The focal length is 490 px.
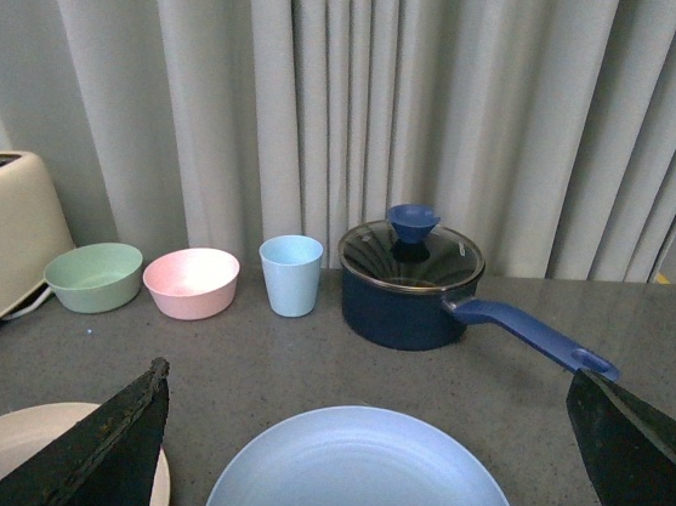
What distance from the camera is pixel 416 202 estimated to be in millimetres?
672

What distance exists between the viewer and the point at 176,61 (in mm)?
551

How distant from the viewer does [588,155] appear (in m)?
0.619

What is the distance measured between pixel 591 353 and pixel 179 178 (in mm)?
536

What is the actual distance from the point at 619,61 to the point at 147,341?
0.621 metres

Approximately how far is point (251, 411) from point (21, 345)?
290mm

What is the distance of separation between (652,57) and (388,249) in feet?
1.147

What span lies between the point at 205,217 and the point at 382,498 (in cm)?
42.9

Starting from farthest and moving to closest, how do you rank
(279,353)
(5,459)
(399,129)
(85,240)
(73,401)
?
(85,240)
(399,129)
(279,353)
(73,401)
(5,459)

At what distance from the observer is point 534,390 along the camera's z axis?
1.609ft

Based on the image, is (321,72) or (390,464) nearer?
(390,464)

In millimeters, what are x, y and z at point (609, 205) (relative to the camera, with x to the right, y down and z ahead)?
(353, -61, 636)

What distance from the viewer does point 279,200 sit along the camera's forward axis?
0.640 meters

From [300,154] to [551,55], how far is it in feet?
1.039

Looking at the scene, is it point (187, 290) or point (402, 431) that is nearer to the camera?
point (402, 431)

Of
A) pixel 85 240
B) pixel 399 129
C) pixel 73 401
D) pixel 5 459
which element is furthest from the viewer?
pixel 85 240

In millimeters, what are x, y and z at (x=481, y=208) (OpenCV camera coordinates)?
(196, -61, 672)

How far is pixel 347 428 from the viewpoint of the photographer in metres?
0.411

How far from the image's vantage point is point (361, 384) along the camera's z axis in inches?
19.34

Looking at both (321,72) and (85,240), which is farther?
(85,240)

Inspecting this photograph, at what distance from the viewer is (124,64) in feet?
1.926

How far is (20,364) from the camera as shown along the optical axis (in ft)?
1.638

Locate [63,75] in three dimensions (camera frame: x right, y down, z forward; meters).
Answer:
(-0.343, -0.222, 0.600)
